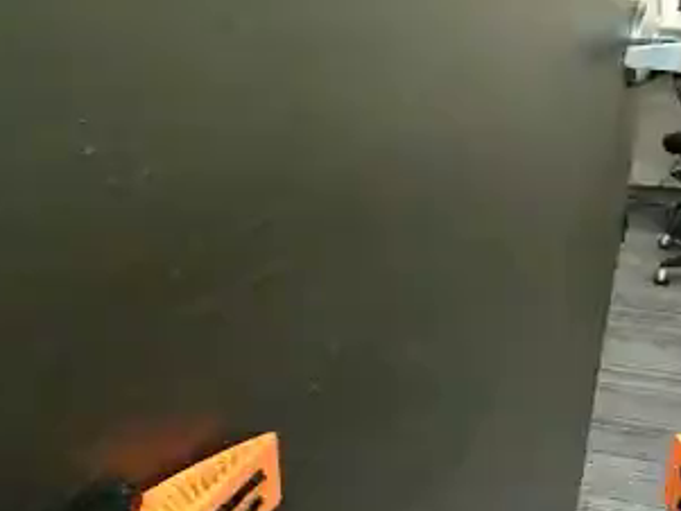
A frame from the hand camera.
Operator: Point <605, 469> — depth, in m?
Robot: Roughly 1.209 m from the viewpoint.
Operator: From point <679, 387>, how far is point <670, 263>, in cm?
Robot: My estimate is 76.9 cm.
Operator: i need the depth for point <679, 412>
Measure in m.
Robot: Around 1.343 m.
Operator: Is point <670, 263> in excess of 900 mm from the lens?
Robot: yes
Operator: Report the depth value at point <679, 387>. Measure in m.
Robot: Estimated at 1.428 m.
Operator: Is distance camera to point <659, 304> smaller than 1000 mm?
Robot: no
